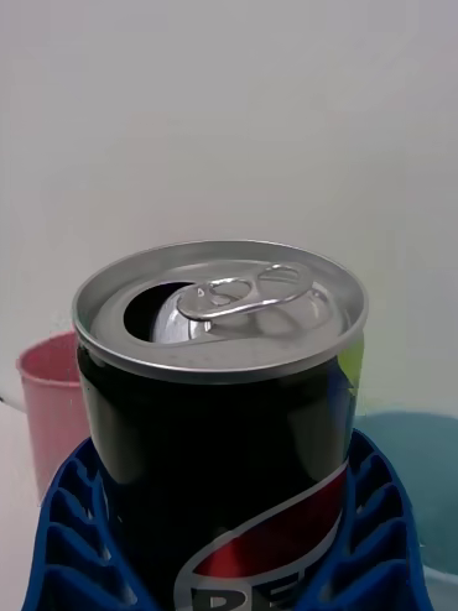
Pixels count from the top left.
Q1. Estimate depth: the point at [420, 89]. Round it. Tell me briefly.
A1. Maybe 14 inches.

Q2. Estimate depth: the point at [367, 103]. Round it. Tell me briefly.
A2. Maybe 15 inches.

Q3. Estimate depth: the point at [12, 580]. Round it. Tell me briefly.
A3. Maybe 20 inches.

Q4. Estimate depth: the point at [420, 432]. Round it. Tell me briefly.
A4. Maybe 15 inches.

